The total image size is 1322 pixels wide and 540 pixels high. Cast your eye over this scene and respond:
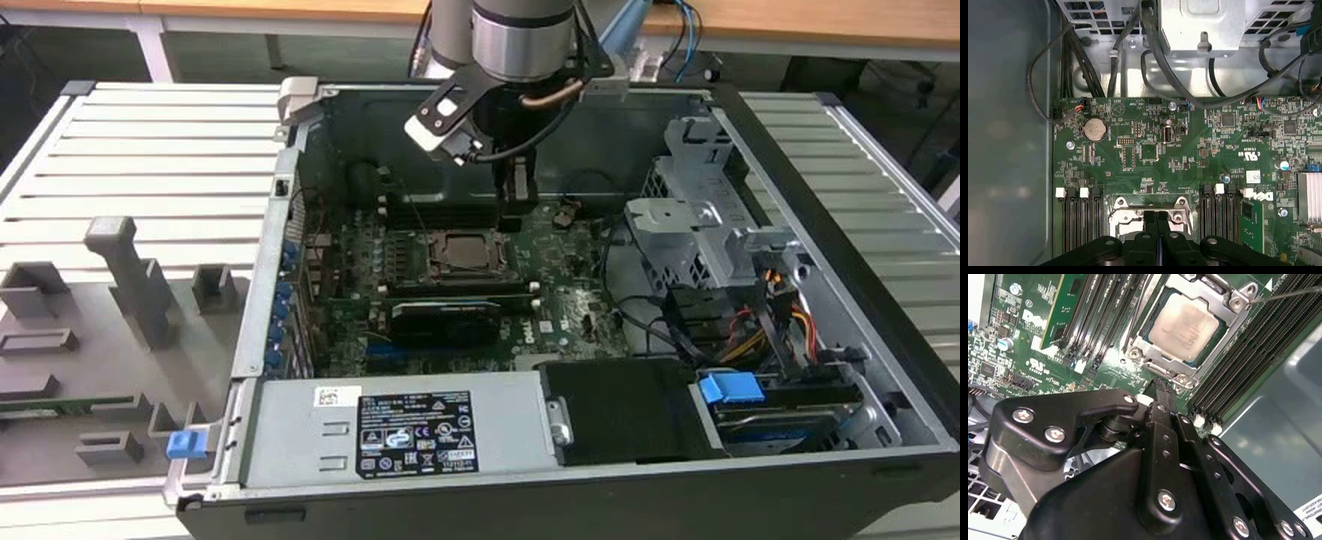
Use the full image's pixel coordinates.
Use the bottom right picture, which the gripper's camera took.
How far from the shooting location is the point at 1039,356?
0.612 feet

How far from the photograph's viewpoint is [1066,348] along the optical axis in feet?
0.583

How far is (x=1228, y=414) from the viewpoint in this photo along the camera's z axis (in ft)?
0.701

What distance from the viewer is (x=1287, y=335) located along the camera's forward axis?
0.172 metres

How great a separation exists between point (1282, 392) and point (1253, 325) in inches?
2.29

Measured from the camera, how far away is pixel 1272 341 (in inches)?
6.86

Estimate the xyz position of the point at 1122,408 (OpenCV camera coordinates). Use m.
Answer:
(-0.010, 0.001, 0.107)

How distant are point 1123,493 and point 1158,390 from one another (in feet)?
0.332

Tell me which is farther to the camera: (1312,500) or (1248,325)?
(1248,325)

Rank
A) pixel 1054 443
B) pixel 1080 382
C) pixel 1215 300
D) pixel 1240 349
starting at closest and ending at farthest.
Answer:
1. pixel 1054 443
2. pixel 1215 300
3. pixel 1240 349
4. pixel 1080 382

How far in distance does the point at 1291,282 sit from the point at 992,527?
1.009 ft

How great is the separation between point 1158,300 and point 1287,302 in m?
0.094

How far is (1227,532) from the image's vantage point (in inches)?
2.44

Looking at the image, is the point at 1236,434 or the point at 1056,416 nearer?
the point at 1056,416

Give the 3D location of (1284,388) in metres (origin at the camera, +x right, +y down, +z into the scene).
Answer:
(0.113, -0.014, 0.175)

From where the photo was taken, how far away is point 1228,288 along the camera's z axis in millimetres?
152

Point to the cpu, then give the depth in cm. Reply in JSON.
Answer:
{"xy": [1186, 324], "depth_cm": 16.3}

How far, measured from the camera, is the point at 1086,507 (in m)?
0.056
